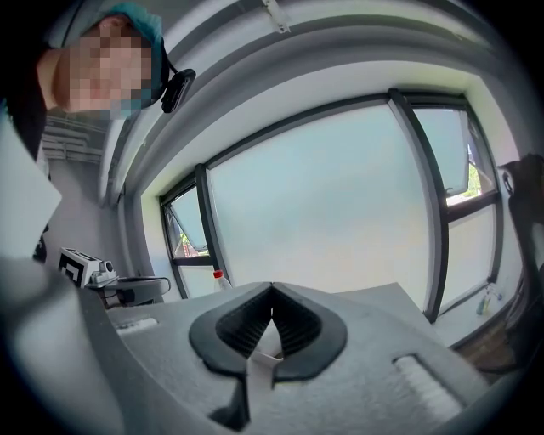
Input: Depth to the surface at (178,297), please.
Output: 1.257 m or so.
Input: Is the surface at (171,243) in front of the surface at (226,170), as seen from the camera? Reply YES or NO.
Output: NO.
Input: Depth to the surface at (246,218), please.
Output: It's roughly 1.003 m from the lens.
Input: Camera distance of the surface at (271,168)?
Output: 0.903 m, roughly.
Input: The surface at (246,218) and the surface at (226,170): distance?
Output: Roughly 0.472 m in a straight line.
Input: How far is the surface at (178,297) away from the surface at (171,243)?
Output: Roughly 0.707 m.
Input: distance the surface at (387,179) and the surface at (271,168)
Output: It's about 0.775 m.
